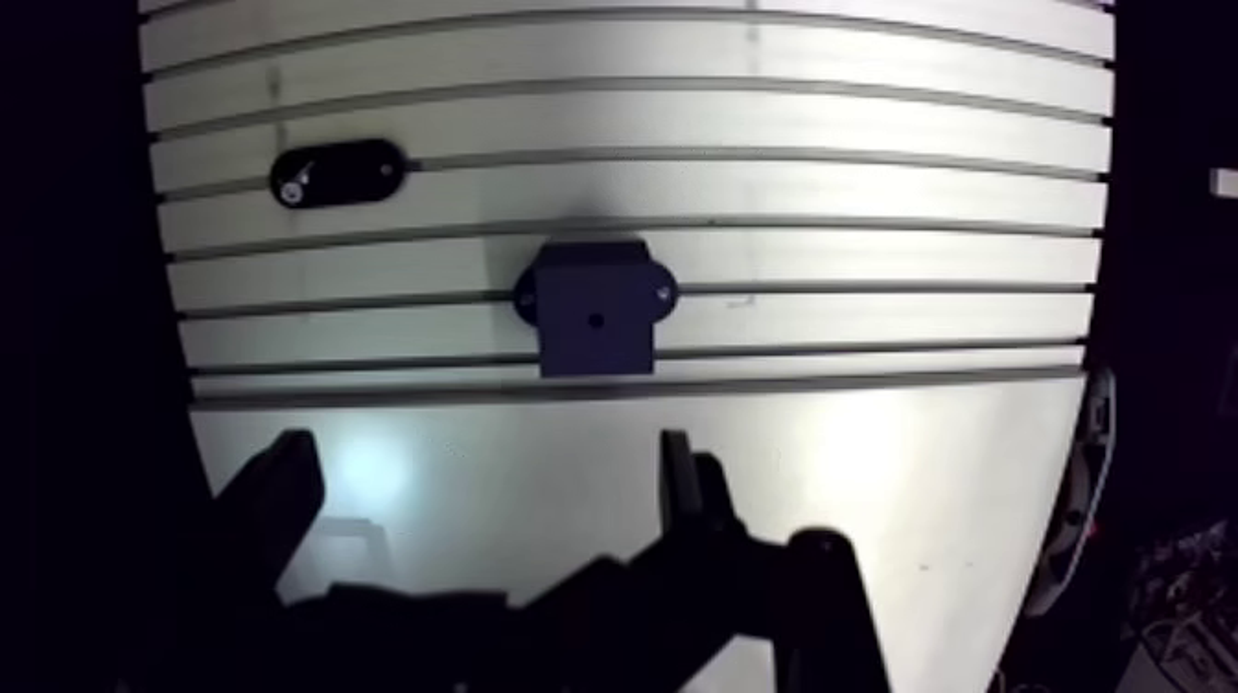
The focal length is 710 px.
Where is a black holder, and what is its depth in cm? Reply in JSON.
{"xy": [595, 292], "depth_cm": 44.1}
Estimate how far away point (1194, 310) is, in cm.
149.6
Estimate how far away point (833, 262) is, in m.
0.509
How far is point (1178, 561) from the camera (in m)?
1.753
